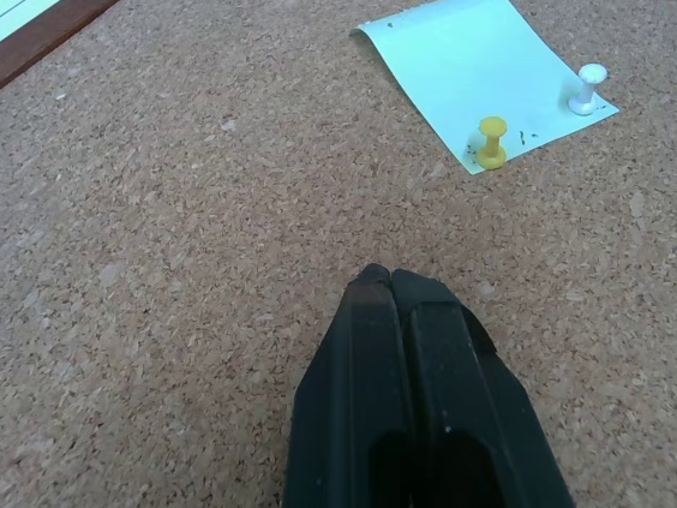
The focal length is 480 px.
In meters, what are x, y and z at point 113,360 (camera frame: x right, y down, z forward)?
(-0.049, 0.023, 0.103)

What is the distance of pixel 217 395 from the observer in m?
0.098

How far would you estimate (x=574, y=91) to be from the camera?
13.9 centimetres

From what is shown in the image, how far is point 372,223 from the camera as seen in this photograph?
0.117 m

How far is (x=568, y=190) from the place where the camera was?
0.393 feet

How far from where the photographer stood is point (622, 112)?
0.437ft

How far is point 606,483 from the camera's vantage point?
0.278 ft

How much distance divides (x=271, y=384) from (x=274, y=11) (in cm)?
13.4

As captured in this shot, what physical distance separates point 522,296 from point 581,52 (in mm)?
93

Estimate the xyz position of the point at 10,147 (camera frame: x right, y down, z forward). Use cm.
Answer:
(-9.6, -3.1, 13.9)

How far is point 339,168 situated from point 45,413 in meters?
0.087

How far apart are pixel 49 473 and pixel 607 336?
4.56 inches

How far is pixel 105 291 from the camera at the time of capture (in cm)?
11.2

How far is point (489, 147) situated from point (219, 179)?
2.82 inches

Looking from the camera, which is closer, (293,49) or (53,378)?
(53,378)

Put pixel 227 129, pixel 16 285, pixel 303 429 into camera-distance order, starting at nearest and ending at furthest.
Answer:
1. pixel 303 429
2. pixel 16 285
3. pixel 227 129

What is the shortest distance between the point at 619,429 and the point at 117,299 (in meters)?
0.110

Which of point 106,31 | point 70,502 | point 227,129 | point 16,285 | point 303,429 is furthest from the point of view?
point 106,31

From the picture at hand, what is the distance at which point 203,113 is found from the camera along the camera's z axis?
141mm

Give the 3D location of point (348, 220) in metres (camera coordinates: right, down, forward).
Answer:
(0.003, -0.008, 0.118)

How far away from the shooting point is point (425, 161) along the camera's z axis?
0.127 meters

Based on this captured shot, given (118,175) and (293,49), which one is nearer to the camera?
(118,175)

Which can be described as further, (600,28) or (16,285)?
(600,28)
